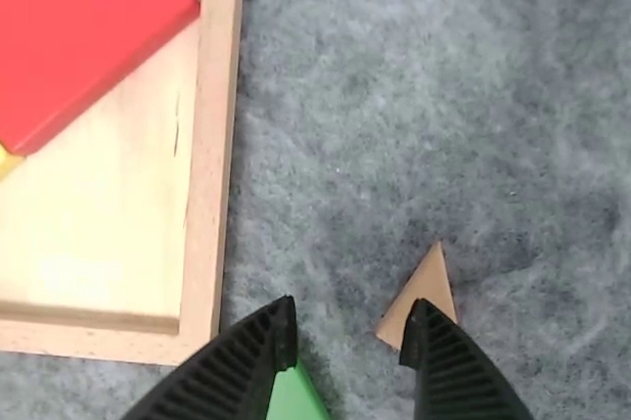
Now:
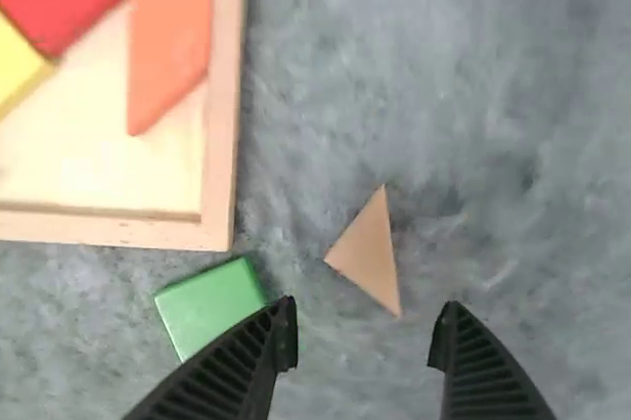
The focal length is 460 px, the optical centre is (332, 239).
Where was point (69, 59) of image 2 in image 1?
[68, 132]
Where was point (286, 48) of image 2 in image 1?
[313, 94]
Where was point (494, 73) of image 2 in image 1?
[562, 98]
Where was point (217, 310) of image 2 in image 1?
hidden
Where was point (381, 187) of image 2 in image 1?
[437, 242]
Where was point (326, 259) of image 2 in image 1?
[378, 332]
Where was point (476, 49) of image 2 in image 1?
[537, 72]
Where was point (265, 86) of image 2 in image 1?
[292, 140]
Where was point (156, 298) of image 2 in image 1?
hidden
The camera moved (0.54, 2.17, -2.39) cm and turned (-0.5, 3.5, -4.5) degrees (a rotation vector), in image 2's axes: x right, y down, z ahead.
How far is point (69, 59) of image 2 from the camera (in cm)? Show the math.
Same point in image 1: (68, 132)
Lens distortion: small
Corrected for the turn = (68, 132) rotated by (0.5, -3.5, 4.5) degrees = (39, 101)
Parallax in y = 101 - 59 = 42 px
Pixels from centre = 101 - 239 = -138 px
Depth = (focal length * move down - pixels from centre * move ahead) / parallax = (460 * 2.17 - (-138) * (-2.39)) / 42 = (998.2 - 329.82) / 42 = 668.38 / 42 = 15.9 cm
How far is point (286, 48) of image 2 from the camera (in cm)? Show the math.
Same point in image 1: (313, 94)
Lens distortion: small
Corrected for the turn = (313, 94) rotated by (0.5, -3.5, 4.5) degrees = (296, 87)
Parallax in y = 87 - 48 = 39 px
Pixels from centre = 87 - 239 = -152 px
Depth = (focal length * move down - pixels from centre * move ahead) / parallax = (460 * 2.17 - (-152) * (-2.39)) / 39 = (998.2 - 363.28) / 39 = 634.92 / 39 = 16.3 cm
